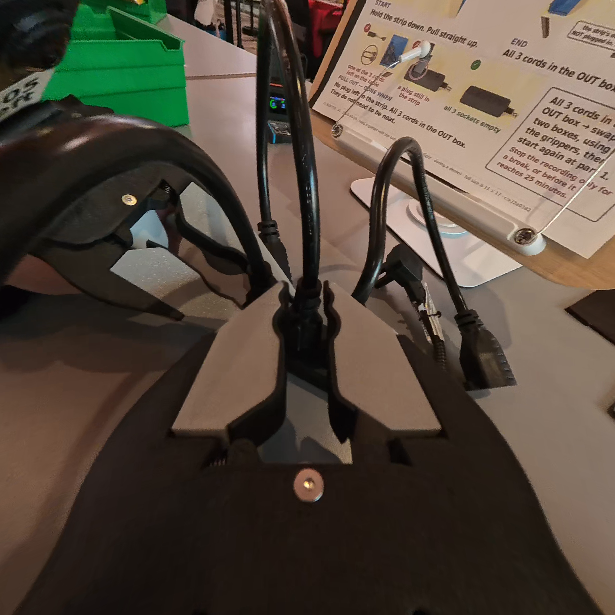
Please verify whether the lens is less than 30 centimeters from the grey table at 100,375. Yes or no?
Yes

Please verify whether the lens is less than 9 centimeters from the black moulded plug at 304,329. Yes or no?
No

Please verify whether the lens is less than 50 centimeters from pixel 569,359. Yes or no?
Yes

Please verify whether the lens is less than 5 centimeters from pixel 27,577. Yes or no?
No

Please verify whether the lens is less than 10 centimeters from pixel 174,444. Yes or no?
Yes

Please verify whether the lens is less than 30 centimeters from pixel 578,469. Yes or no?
Yes

